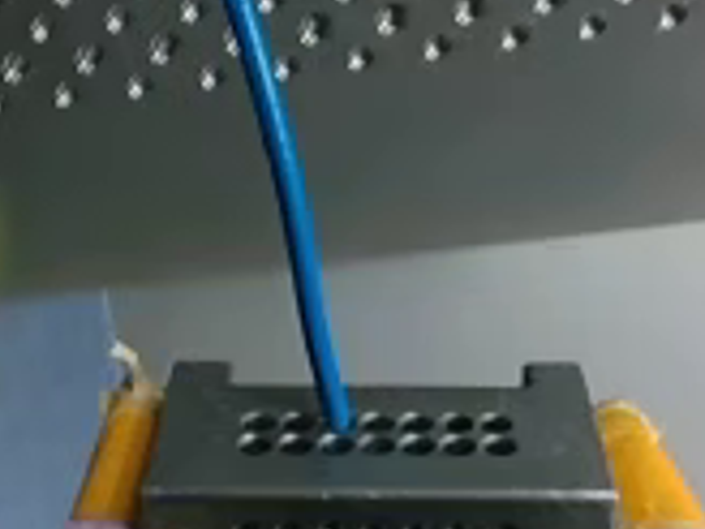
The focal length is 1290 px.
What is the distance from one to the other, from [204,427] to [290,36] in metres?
0.221

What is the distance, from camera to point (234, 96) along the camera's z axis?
13.19 inches

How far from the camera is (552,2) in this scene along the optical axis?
317mm

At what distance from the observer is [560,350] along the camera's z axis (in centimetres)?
39.2

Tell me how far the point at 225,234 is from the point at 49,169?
0.168 ft

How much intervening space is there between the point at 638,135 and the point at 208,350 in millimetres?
143

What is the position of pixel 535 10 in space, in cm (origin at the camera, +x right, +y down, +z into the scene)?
(4.5, -6.2, 31.6)

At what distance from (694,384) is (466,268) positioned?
9.8 centimetres

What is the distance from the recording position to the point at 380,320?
0.383m

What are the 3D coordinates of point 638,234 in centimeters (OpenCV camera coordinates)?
(8.0, -0.8, 36.1)

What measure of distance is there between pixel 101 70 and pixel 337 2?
0.065m

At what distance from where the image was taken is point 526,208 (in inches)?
13.96

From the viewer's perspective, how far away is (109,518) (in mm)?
111

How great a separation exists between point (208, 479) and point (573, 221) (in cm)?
26.1

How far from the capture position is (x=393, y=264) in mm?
369

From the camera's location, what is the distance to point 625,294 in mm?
377

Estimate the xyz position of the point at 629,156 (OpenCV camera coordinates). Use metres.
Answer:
(0.074, -0.029, 0.342)

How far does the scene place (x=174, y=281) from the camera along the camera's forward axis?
0.375m
